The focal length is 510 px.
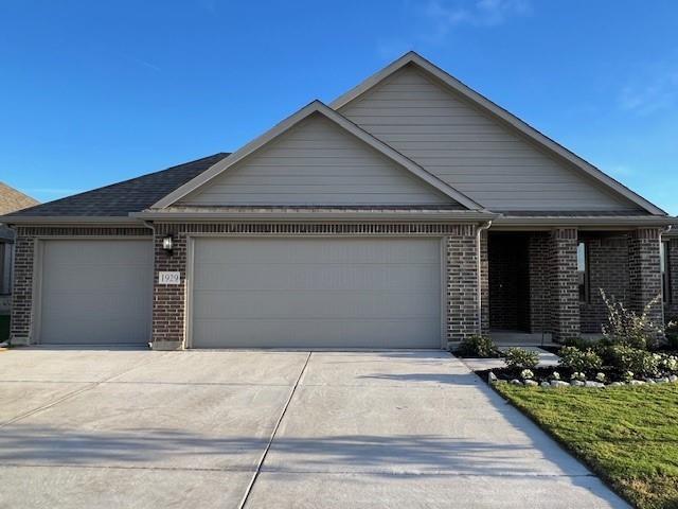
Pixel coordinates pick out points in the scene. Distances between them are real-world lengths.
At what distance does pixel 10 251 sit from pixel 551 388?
21.2 meters

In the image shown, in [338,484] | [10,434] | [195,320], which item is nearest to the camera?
[338,484]

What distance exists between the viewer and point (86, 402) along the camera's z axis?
6082 mm

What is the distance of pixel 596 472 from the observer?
404cm

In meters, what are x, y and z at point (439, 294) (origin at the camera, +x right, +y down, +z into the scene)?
(2.03, 0.80, 10.37)

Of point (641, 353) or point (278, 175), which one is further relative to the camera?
point (278, 175)

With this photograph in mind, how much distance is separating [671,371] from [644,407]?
267 centimetres

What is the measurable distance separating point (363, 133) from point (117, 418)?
7142 mm

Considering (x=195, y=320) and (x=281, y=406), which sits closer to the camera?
(x=281, y=406)

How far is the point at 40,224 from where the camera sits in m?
11.0

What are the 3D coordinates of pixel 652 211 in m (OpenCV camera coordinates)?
(6.98, -0.96, 11.41)

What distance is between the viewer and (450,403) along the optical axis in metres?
6.16

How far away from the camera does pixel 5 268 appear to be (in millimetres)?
20422

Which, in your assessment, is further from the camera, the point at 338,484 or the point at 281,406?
the point at 281,406

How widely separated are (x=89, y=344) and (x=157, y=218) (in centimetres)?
327

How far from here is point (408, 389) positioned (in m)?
6.85

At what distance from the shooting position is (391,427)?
5.19 meters

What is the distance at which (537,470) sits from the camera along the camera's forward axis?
13.5ft

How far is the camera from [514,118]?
479 inches

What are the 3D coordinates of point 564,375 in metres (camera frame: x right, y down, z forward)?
(3.31, 1.78, 7.53)

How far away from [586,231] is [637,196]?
1340mm

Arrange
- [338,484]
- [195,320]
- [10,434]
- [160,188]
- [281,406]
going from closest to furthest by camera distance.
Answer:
[338,484] → [10,434] → [281,406] → [195,320] → [160,188]

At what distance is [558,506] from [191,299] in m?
8.25
